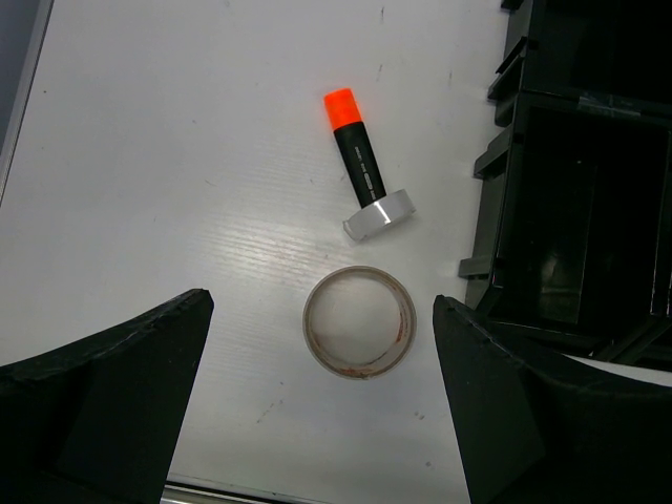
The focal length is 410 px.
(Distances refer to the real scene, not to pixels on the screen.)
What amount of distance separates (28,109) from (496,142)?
0.41m

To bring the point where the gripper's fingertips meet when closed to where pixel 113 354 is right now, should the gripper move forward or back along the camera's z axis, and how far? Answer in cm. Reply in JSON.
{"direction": "back", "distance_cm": 6.1}

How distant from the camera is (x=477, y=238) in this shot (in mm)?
347

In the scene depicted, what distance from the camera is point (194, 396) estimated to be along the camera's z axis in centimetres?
34.3

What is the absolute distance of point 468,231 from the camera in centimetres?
35.8

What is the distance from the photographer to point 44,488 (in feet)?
0.23

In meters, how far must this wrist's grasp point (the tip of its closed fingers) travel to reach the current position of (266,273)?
0.21

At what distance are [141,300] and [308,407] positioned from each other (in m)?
0.17

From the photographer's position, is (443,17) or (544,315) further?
(443,17)

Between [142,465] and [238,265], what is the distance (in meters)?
0.26

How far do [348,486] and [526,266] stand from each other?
0.784ft

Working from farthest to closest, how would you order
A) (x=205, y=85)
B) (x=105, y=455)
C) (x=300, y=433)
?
(x=205, y=85), (x=300, y=433), (x=105, y=455)

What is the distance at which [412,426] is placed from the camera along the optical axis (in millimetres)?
343

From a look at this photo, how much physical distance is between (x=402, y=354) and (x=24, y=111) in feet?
1.28

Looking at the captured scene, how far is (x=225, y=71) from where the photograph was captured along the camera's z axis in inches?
14.50

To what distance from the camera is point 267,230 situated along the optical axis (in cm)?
35.6

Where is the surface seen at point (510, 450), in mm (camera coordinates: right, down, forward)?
(36, 40, 84)

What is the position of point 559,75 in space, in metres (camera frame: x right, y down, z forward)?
(0.202, -0.164, 0.370)

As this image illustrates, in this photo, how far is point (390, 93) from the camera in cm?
36.8

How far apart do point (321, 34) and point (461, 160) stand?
0.17 metres

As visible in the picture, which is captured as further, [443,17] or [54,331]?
[443,17]

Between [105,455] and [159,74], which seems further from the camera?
[159,74]

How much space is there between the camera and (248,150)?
36.2 cm

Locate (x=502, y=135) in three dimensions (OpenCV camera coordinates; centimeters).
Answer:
(12.6, -9.1, 31.2)

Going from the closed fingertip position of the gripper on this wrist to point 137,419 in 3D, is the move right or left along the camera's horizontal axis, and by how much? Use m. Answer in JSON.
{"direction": "left", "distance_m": 0.042}

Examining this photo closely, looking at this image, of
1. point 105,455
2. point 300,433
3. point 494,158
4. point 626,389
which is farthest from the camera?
point 300,433

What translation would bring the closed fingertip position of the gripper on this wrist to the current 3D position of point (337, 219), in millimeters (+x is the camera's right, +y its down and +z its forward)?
(7, -48, 208)
